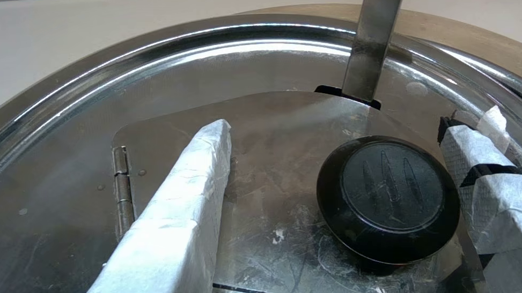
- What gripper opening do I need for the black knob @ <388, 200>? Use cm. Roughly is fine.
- 4 cm.
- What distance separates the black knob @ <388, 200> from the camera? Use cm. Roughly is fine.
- 10 cm.
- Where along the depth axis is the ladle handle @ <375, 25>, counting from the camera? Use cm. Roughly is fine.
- 14 cm.
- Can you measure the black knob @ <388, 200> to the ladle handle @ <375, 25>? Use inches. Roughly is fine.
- 3 in.
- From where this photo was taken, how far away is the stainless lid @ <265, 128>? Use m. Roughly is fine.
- 0.12 m.
